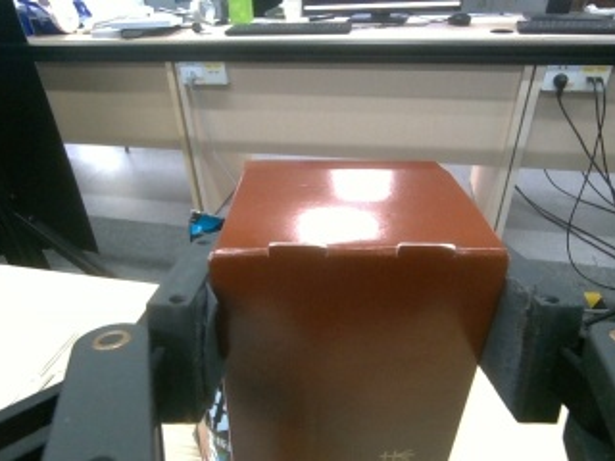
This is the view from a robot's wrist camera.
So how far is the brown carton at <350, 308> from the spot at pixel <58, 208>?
142.7 centimeters
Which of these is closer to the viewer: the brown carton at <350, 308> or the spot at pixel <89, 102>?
the brown carton at <350, 308>
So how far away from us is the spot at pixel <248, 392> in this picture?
9.0 centimeters
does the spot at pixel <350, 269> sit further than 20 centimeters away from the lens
no
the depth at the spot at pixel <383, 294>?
7.9 centimeters
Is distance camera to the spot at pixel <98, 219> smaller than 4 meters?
yes
